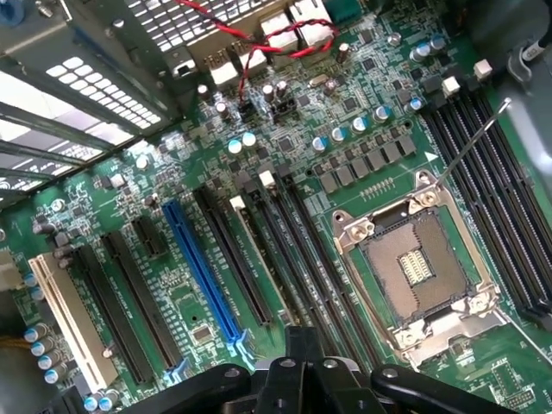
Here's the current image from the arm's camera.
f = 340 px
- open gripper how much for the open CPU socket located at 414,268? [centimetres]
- Somewhere near 7.8 cm.
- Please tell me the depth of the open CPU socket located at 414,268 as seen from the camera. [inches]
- The camera is 8.1 in from the open CPU socket located at 414,268.
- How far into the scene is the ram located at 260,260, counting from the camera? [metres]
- Roughly 0.207 m from the viewpoint.
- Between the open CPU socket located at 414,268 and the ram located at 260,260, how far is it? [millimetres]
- ~94 mm
